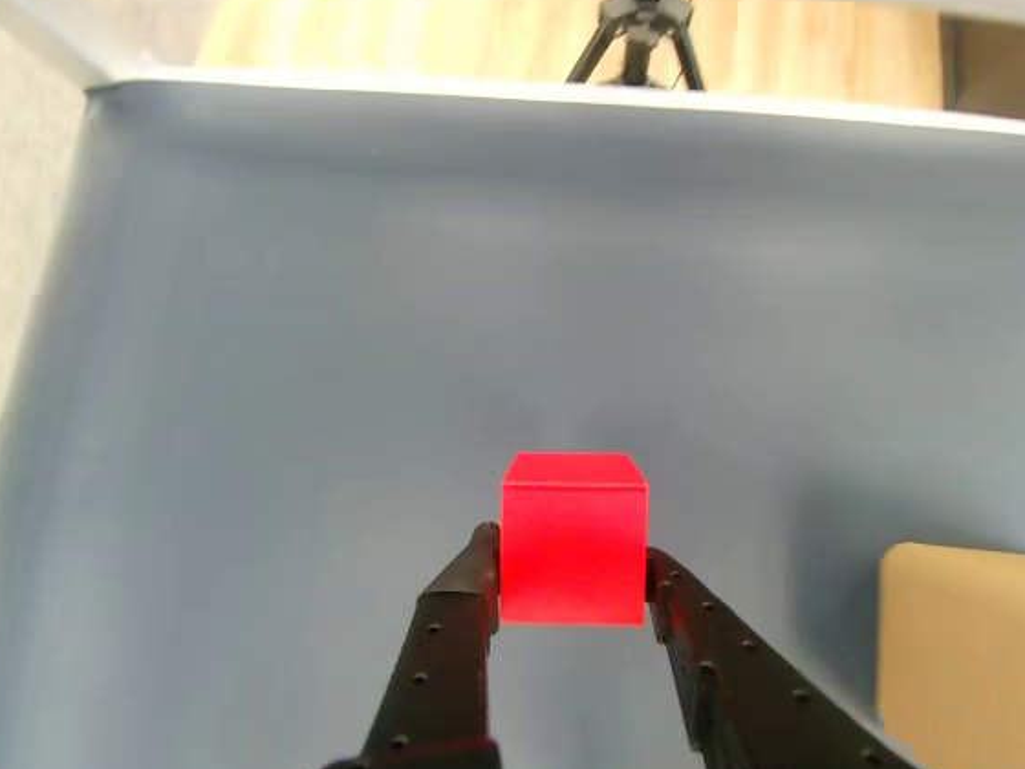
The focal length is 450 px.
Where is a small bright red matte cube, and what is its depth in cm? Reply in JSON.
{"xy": [571, 506], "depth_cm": 12.7}
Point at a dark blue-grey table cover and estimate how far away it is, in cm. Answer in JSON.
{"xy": [857, 337], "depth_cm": 23.2}
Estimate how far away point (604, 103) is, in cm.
24.1
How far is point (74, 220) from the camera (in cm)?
24.6
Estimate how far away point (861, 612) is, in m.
0.231
